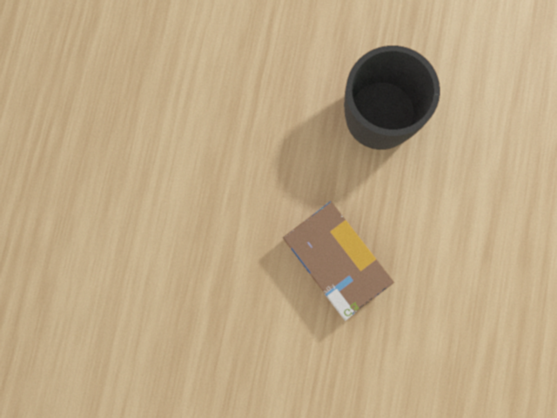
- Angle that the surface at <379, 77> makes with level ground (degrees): 84
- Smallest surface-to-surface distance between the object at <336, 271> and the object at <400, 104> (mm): 44
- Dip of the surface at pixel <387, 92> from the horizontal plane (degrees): 0
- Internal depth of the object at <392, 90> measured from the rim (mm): 45
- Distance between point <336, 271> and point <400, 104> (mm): 121
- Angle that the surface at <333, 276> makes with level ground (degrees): 0
